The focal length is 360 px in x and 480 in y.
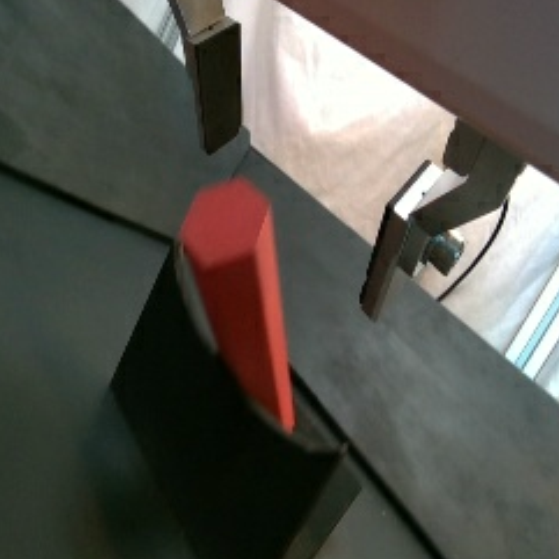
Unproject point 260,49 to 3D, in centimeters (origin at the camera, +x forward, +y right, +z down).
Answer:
(78.6, -4.1, -37.5)

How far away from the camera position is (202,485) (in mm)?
165

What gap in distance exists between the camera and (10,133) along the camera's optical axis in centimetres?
30.9

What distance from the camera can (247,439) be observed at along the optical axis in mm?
157

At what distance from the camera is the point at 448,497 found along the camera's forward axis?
334 millimetres

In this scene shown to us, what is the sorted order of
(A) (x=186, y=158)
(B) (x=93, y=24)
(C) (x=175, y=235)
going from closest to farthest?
(B) (x=93, y=24)
(C) (x=175, y=235)
(A) (x=186, y=158)

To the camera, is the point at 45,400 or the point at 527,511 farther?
the point at 527,511

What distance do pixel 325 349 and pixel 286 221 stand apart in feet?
0.577

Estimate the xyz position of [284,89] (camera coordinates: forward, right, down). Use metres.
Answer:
(0.734, 0.009, -0.289)

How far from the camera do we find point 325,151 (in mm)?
663

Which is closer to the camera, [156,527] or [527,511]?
[156,527]

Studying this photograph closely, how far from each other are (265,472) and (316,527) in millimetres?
87

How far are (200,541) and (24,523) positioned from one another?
0.071 meters

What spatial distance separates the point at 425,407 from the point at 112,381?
0.310m

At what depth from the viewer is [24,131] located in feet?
1.046

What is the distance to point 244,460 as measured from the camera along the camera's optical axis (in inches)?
6.15

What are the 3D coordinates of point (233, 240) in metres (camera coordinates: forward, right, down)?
(0.124, -0.016, -0.010)

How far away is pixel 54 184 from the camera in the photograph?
13.36 inches

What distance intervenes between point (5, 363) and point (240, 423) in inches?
4.56

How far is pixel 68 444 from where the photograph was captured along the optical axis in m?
0.160

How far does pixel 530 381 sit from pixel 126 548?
1.398 ft

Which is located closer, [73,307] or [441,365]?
[73,307]

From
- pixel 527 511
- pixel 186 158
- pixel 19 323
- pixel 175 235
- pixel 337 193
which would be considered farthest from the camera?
pixel 337 193
